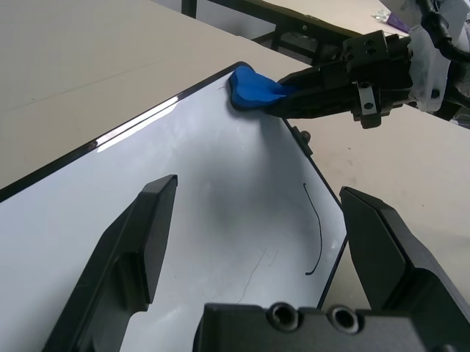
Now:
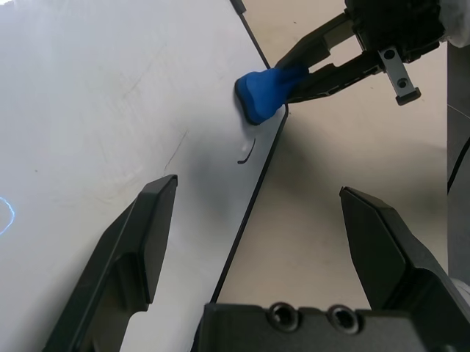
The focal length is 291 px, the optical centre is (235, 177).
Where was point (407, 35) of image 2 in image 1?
moved
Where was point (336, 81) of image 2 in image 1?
moved
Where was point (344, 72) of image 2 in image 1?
moved
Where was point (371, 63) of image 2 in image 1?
moved
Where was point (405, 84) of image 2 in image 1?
moved
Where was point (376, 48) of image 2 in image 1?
moved
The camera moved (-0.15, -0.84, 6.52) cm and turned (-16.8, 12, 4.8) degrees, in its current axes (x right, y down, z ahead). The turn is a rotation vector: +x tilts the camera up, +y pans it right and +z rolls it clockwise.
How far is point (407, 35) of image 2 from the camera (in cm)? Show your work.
In image 1: it moved, so can't triangulate
Depth by eye ≈ 18.0 cm
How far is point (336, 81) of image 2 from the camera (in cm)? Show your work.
In image 1: it moved, so can't triangulate
Depth by eye ≈ 21.5 cm
